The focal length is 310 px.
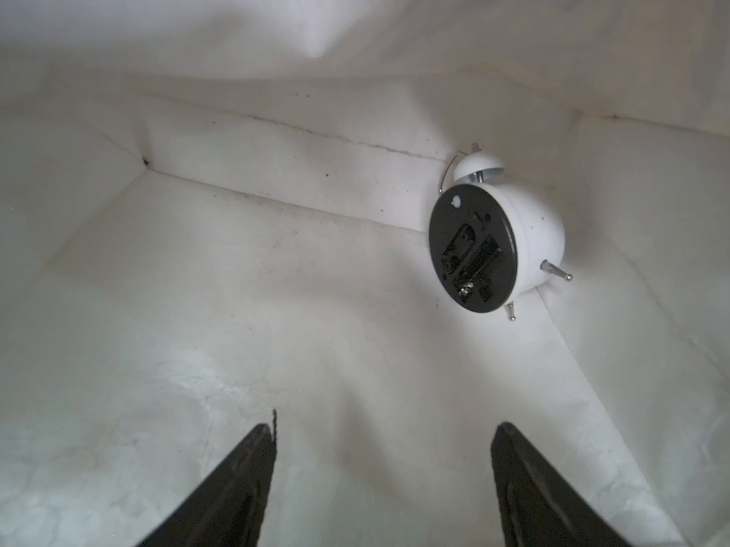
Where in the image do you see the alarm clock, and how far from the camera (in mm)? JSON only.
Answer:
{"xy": [491, 246], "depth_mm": 177}

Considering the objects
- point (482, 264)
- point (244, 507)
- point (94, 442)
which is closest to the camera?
point (244, 507)

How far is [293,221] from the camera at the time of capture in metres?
0.238

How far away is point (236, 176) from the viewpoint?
252mm

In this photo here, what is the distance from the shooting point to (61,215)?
0.686 feet

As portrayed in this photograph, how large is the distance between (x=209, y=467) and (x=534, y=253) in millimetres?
189

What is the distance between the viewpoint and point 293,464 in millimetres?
150

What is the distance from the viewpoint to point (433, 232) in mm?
223

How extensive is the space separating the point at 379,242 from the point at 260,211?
93 mm

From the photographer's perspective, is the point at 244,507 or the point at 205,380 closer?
the point at 244,507

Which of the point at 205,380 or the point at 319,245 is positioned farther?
the point at 319,245

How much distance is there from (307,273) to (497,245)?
0.123 m

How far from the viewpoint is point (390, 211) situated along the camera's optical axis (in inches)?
9.84

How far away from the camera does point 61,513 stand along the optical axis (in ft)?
0.392

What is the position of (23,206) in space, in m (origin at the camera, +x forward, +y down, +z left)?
(0.206, -0.039, 0.213)

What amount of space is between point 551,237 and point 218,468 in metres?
0.189

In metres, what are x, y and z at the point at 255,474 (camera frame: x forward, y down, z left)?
(0.085, 0.050, 0.029)

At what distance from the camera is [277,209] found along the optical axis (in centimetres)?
24.3
